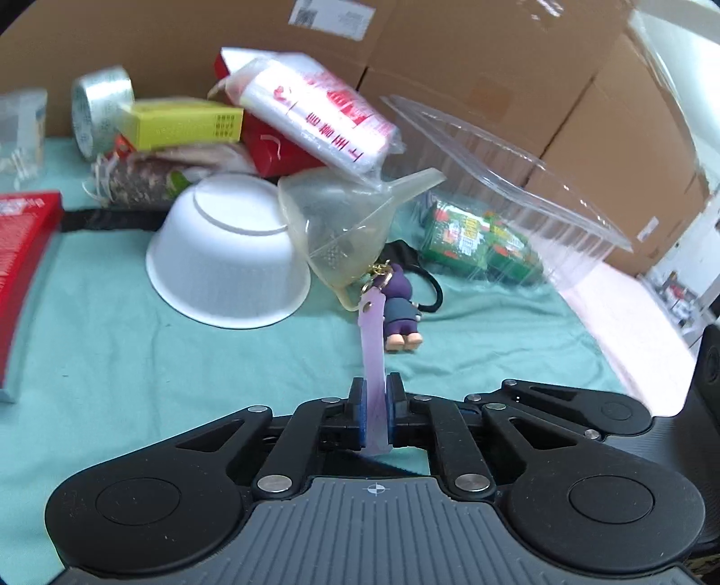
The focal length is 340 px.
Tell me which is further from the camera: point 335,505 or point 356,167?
point 356,167

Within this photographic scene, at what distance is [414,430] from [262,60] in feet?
0.72

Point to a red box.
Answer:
(23, 270)

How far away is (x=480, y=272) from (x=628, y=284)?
71.7 centimetres

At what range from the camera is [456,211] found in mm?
286

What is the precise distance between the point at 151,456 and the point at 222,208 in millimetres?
145

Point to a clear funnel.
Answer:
(347, 234)

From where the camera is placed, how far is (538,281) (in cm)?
37.1

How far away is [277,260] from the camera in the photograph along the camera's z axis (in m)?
0.18

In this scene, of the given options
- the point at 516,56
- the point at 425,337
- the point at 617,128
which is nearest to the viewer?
the point at 425,337

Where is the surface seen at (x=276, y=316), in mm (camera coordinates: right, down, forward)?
(-58, 7, 199)

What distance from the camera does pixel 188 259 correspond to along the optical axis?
0.16m

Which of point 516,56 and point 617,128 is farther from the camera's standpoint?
point 617,128

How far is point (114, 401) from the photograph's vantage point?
120 mm

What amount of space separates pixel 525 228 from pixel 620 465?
0.25 m

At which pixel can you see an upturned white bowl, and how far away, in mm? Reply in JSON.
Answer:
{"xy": [230, 266], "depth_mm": 168}

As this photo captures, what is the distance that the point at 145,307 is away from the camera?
16.1 centimetres

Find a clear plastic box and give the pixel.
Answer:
(504,158)

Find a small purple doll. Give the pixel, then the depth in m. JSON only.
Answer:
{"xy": [401, 311], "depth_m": 0.221}

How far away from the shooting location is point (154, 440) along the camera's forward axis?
0.12 metres

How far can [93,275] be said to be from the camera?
15.5 cm

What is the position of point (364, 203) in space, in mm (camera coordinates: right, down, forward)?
(-5, -62, 199)
